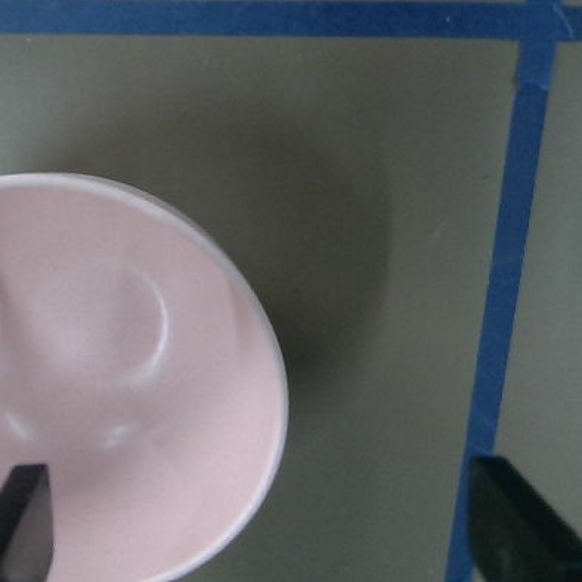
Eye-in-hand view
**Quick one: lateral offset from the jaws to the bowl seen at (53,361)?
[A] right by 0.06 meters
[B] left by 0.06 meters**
[B] left by 0.06 meters

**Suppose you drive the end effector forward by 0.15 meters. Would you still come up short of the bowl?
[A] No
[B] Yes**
[A] No

